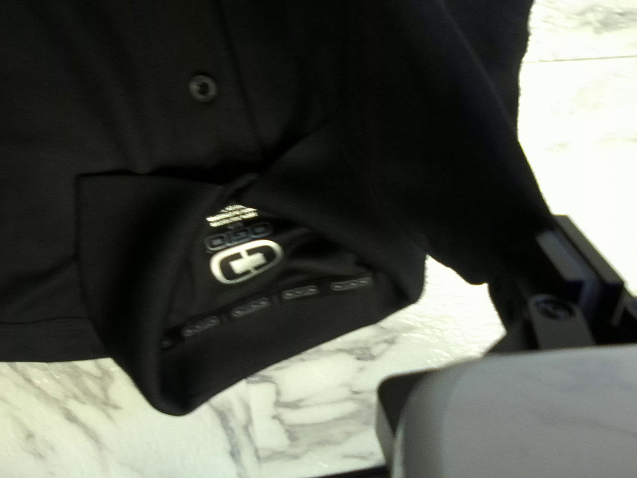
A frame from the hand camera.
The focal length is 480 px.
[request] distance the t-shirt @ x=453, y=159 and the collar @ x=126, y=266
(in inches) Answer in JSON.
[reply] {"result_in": 6.9}
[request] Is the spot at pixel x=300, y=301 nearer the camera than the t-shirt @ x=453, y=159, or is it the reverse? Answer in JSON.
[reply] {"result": "t-shirt @ x=453, y=159"}
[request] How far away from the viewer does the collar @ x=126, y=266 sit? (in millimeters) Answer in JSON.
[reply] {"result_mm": 247}
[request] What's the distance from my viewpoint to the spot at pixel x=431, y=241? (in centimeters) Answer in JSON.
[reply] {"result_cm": 16.6}
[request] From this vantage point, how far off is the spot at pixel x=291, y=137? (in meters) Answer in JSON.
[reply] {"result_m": 0.236}
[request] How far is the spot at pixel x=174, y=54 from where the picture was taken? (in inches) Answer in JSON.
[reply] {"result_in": 8.4}
